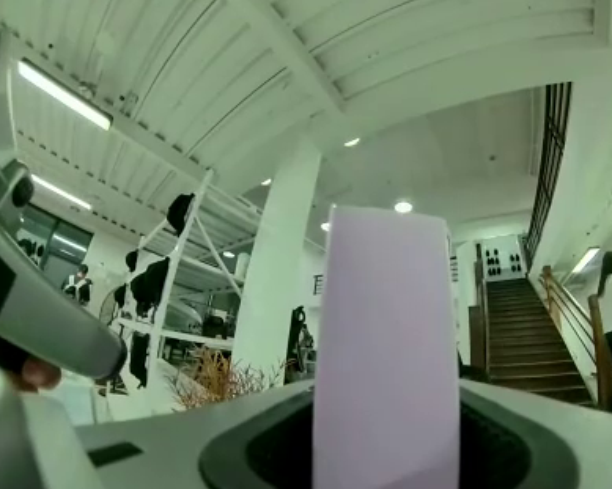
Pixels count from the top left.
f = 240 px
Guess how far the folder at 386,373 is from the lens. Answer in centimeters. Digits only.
6.1

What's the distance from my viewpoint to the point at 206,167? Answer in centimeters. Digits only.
296.2

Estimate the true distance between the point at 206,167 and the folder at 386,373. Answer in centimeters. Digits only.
331.2

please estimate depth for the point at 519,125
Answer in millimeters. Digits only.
3722

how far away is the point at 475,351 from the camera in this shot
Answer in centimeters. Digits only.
183.3

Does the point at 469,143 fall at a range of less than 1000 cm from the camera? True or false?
True.

